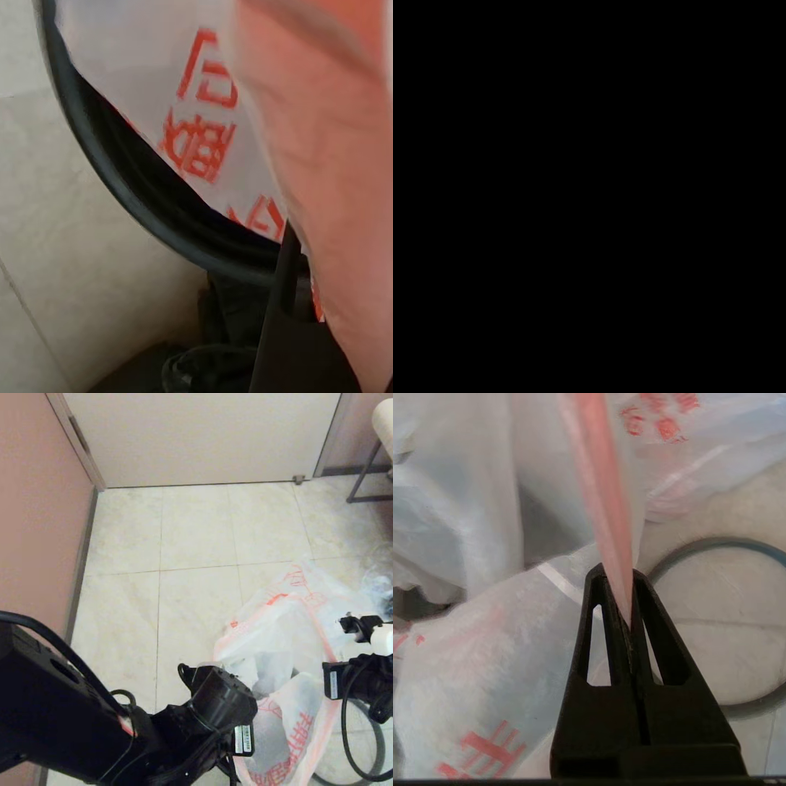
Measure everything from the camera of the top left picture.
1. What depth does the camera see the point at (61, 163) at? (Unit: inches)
around 18.5 inches
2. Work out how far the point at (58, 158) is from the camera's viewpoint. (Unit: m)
around 0.467 meters
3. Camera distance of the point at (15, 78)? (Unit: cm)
around 43.3 centimeters
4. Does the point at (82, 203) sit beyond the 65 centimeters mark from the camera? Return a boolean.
false
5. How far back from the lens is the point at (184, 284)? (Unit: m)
around 0.550 meters
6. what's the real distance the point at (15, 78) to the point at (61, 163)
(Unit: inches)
around 3.2 inches
